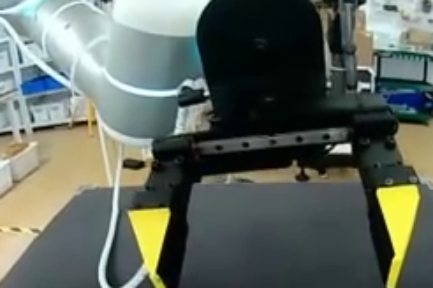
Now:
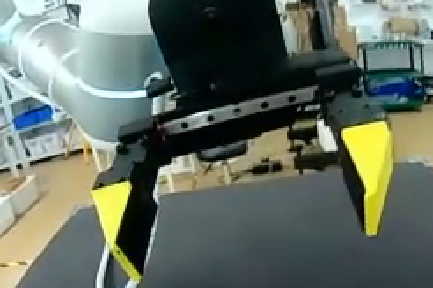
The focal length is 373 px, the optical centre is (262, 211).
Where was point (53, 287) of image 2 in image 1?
[53, 267]
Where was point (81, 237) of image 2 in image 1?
[83, 220]
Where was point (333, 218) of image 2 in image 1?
[337, 231]
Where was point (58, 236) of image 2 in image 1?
[60, 216]
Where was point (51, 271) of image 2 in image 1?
[52, 250]
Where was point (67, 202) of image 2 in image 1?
[70, 177]
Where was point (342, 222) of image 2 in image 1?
[346, 236]
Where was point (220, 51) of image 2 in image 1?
[263, 74]
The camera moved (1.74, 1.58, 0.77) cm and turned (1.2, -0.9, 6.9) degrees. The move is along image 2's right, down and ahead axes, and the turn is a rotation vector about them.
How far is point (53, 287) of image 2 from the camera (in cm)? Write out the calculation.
Match in image 1: (53, 267)
Lens distortion: too large to triangulate
Depth by eye ≈ 45.0 cm
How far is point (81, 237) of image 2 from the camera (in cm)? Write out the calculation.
Match in image 1: (83, 220)
Lens distortion: too large to triangulate
Depth by eye ≈ 56.3 cm
